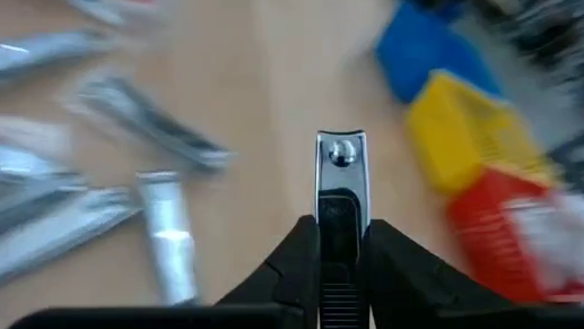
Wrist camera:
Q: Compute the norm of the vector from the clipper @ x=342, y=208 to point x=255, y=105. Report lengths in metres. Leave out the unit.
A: 0.172
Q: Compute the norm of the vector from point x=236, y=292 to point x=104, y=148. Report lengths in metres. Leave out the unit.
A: 0.139
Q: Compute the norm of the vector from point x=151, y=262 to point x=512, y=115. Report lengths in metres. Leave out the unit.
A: 0.424
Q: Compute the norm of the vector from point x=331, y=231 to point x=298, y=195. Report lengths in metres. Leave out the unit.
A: 0.139
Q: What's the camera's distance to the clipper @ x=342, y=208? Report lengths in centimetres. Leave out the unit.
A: 9.7
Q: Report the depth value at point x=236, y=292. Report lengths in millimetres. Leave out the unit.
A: 64
